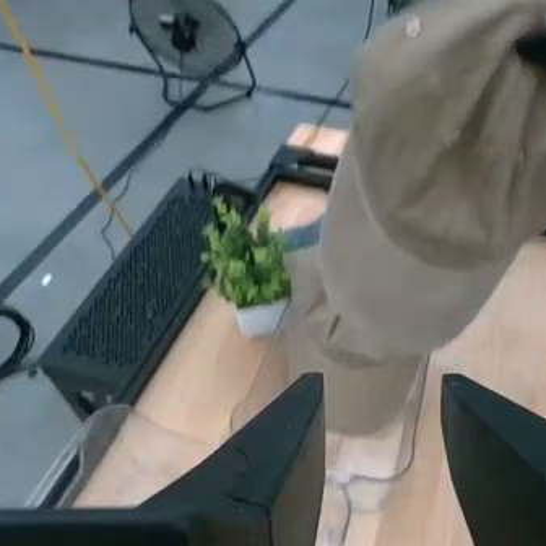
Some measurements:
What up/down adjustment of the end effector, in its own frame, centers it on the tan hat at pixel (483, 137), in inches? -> up: 1.6
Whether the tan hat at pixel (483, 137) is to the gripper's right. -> yes
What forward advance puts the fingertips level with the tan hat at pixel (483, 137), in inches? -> 8.3
